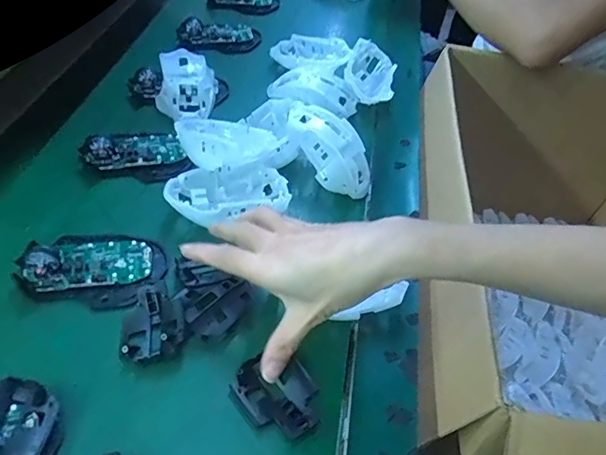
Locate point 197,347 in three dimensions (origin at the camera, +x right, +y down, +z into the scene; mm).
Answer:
(-83, 94, 371)

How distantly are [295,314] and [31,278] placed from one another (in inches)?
8.60

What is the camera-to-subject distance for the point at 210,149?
1.445 feet

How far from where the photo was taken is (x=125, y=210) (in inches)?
17.87

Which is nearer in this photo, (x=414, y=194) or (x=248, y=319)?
(x=248, y=319)

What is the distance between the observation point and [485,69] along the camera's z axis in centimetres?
66.2

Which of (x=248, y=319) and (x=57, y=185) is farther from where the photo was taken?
(x=57, y=185)

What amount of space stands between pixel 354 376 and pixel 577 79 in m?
0.516

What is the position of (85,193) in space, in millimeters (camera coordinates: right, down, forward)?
(-211, -33, 459)

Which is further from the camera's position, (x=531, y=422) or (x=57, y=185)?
(x=57, y=185)

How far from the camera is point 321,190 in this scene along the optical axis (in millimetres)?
487

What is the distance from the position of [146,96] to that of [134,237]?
20.5 centimetres

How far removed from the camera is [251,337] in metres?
0.378

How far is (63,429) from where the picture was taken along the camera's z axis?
12.83 inches

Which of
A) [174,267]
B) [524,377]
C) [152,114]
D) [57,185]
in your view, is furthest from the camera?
[524,377]

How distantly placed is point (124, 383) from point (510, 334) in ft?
1.772

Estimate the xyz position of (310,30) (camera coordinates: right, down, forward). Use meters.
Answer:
(0.013, -0.354, 0.851)

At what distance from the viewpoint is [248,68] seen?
678mm

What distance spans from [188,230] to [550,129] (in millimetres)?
556

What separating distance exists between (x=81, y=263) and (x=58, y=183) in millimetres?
115

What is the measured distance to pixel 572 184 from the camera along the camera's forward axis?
0.782 meters

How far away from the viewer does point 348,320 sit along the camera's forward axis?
392 mm

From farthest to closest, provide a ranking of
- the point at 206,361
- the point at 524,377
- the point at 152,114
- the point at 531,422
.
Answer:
1. the point at 524,377
2. the point at 152,114
3. the point at 206,361
4. the point at 531,422
